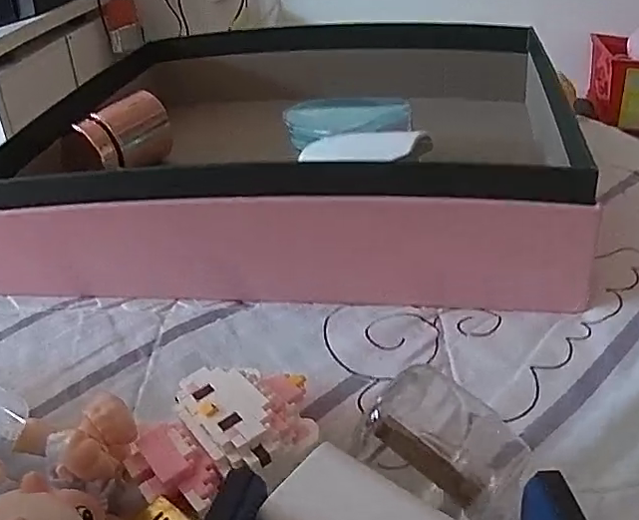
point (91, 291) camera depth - 26.3 cm
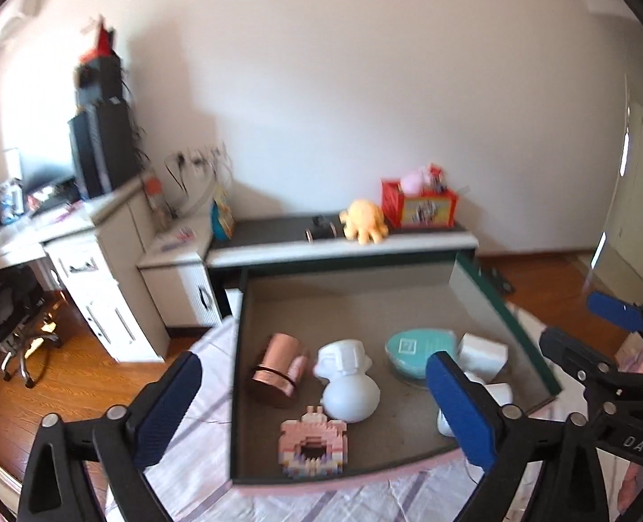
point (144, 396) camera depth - 6.7 cm
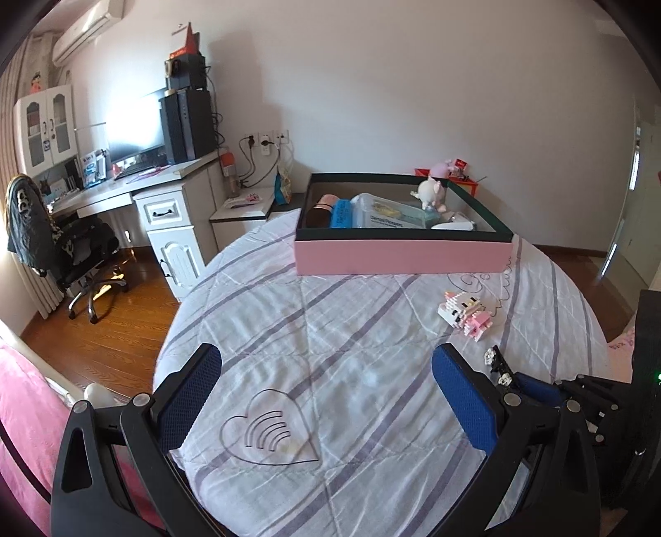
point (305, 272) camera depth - 29.8 cm
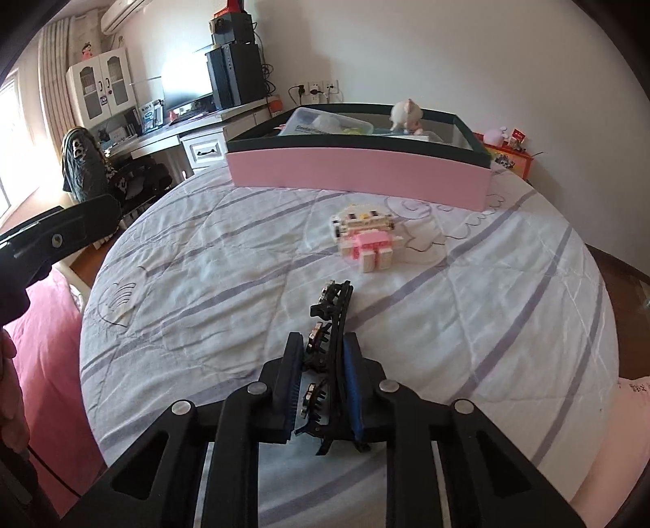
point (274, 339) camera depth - 13.1 cm
